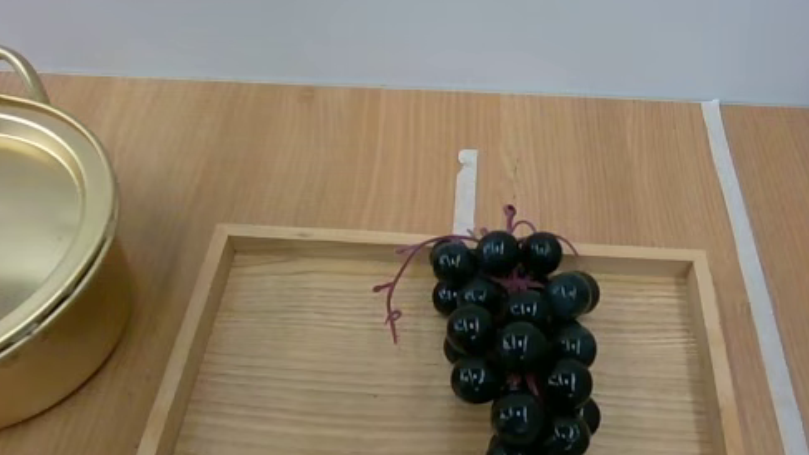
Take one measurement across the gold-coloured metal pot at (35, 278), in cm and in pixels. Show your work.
Real size: about 16.8 cm
Edge pixels: (36, 73), (36, 414)
Size in pixels = 414 - 73 = 341 px
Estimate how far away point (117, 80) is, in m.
0.438
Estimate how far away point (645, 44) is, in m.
0.404
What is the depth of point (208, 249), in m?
0.331
